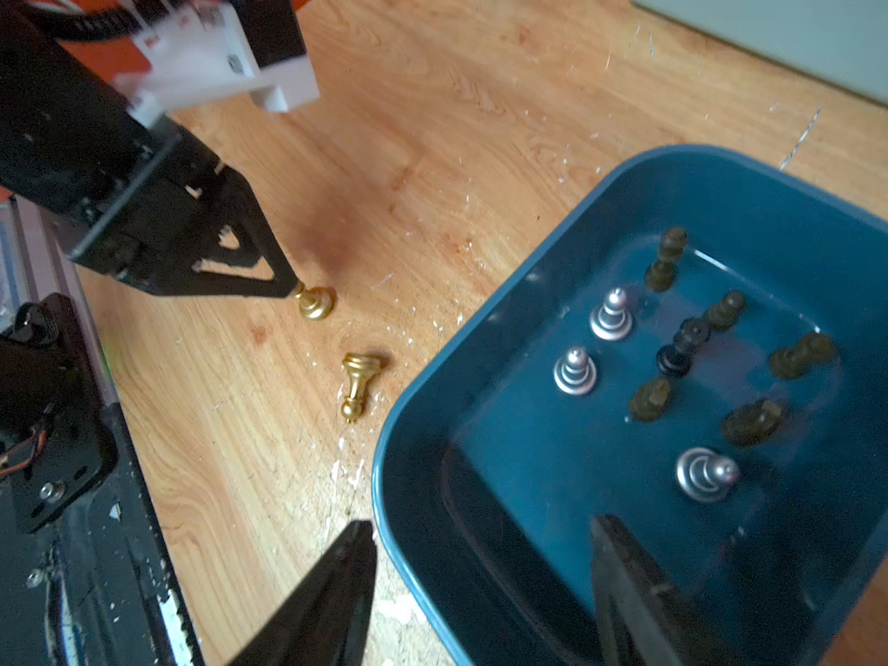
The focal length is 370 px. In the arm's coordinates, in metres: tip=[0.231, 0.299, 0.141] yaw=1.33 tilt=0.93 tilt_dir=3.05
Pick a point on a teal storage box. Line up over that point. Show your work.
Teal storage box: pixel (711, 173)
Where the gripper would land: (527, 527)
Gap right in the image ≈ 0.112 m
Gap up in the image ≈ 0.163 m
Image right, in the arm's axes = (cos(yaw), sin(yaw)) = (cos(1.33), sin(1.33)) = (0.238, 0.971)
Image up, in the arm's axes = (-sin(yaw), cos(yaw)) = (-0.971, 0.238)
Move = gap right · image right + gap up · image up = 0.112 · (0.238, 0.971) + 0.163 · (-0.971, 0.238) = (-0.132, 0.148) m
New position = tip + move = (0.231, 0.299) + (-0.132, 0.148) = (0.099, 0.447) m
Distance to move = √((-0.132)² + 0.148²) = 0.198 m
Lined up already (within 0.02 m)? 0.198 ≥ 0.02, so no
